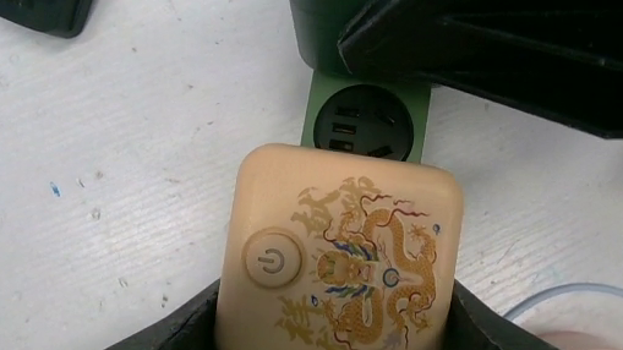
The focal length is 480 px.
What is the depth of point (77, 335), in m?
0.194
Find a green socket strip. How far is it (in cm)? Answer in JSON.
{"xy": [370, 109], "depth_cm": 15.9}
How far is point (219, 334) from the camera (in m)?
0.112
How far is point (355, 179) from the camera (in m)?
0.116
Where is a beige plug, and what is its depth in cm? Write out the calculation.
Pixel: (339, 264)
Edge pixels: (225, 251), (452, 286)
Size in pixels = sqrt((452 - 225)**2 + (286 - 251)**2) = 230 px
Physical size ~ 5.5 cm
Distance = focal length * physical size / size in pixels = 480 * 5.5 / 230 = 11.5 cm
